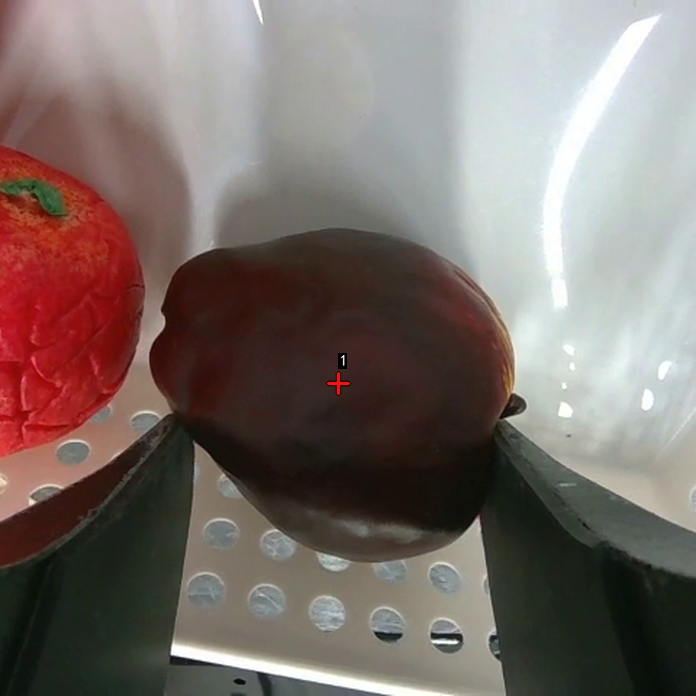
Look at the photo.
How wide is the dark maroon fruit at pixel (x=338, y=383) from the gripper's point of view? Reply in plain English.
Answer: 0.071m wide.
